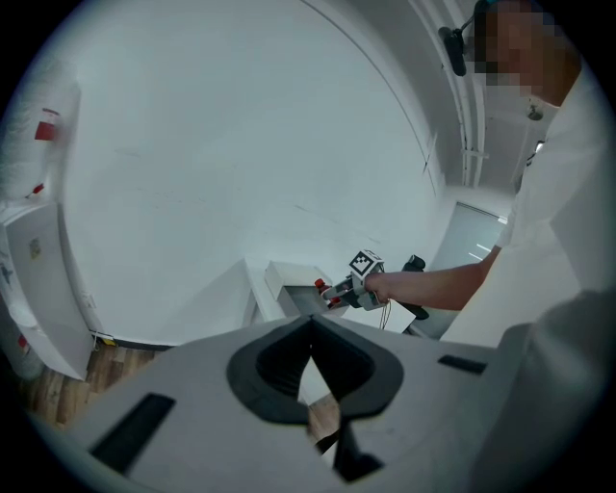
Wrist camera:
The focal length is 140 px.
which nearer the surface at x=357, y=147 vs the surface at x=350, y=350	surface at x=350, y=350
the surface at x=239, y=239 depth (centimeters)	59.1
nearer the camera, the surface at x=226, y=317 or the surface at x=367, y=351	surface at x=367, y=351
camera-to-surface at x=193, y=151 distance (centimeters)	36.4
depth at the surface at x=202, y=198 (centimeters)	44.9
